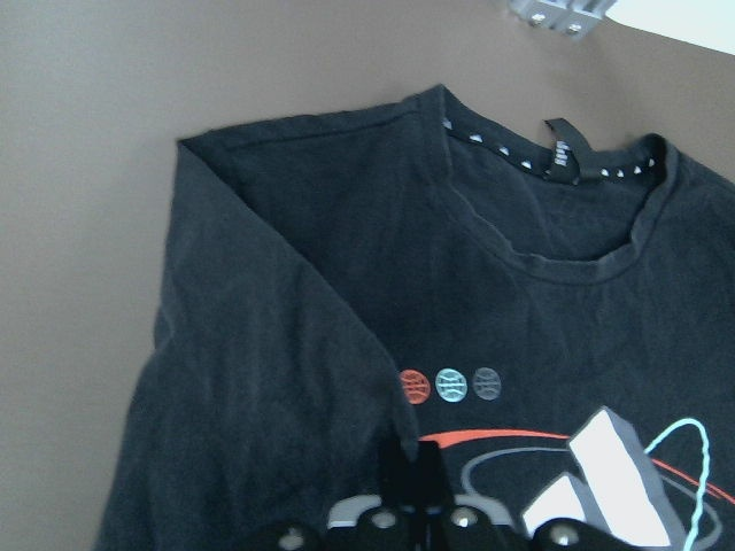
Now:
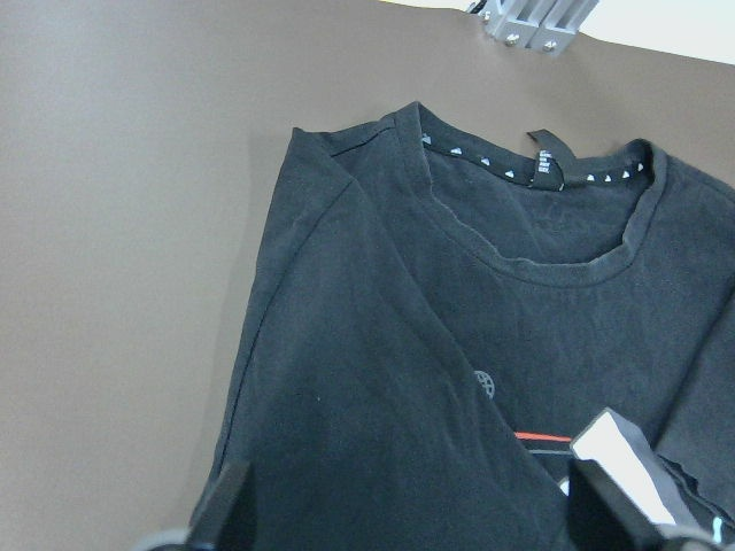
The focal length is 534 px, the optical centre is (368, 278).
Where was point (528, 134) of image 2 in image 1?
[546, 122]
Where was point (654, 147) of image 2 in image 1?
[667, 143]
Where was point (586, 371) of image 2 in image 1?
[587, 369]
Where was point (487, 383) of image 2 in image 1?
[494, 381]
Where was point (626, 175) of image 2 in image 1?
[638, 170]
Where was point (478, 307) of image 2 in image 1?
[489, 302]
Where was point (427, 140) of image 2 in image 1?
[448, 125]
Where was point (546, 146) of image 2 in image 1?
[563, 136]
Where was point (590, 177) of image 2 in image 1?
[604, 171]
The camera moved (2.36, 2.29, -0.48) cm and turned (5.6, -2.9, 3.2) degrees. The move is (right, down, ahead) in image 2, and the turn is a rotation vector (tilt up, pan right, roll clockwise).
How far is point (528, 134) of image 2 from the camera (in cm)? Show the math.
Match in image 1: (546, 122)
Lens distortion: small
Corrected for the turn = (546, 122) rotated by (-5.6, 2.9, -3.2) degrees = (564, 165)
Parallax in x = 564 - 528 = 36 px
Pixels from centre = 564 - 368 = 196 px
Depth = (focal length * move right - pixels from centre * move ahead) / parallax = (534 * 2.36 - 196 * (-0.48)) / 36 = (1260.24 - (-94.08)) / 36 = 1354.32 / 36 = 37.6 cm
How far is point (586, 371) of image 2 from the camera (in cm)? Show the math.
Match in image 1: (587, 369)
Lens distortion: small
Corrected for the turn = (587, 369) rotated by (-5.6, 2.9, -3.2) degrees = (631, 413)
Parallax in x = 631 - 586 = 45 px
Pixels from centre = 631 - 368 = 263 px
Depth = (focal length * move right - pixels from centre * move ahead) / parallax = (534 * 2.36 - 263 * (-0.48)) / 45 = (1260.24 - (-126.24)) / 45 = 1386.48 / 45 = 30.8 cm
